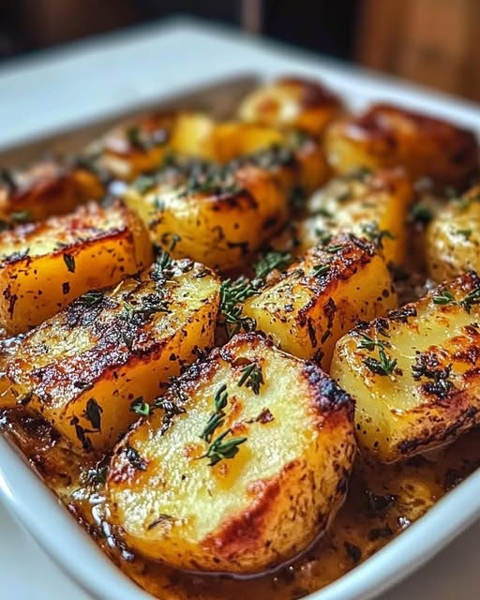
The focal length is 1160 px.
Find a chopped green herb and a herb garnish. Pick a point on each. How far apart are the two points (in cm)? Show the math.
Chopped green herb: pixel (223, 448), depth ≈ 24.3 cm
Herb garnish: pixel (216, 413), depth ≈ 25.0 cm
Offset across the image ≈ 0.7 cm
Depth offset = 25.0 - 24.3 = 0.7 cm
Total distance = √(offset across the image² + depth offset²) = √(0.7² + 0.7²) = 1.0 cm
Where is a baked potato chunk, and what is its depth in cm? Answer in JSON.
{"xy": [234, 463], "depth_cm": 24.2}
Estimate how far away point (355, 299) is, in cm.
28.9
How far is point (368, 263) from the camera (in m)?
0.293
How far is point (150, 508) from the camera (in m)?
0.242
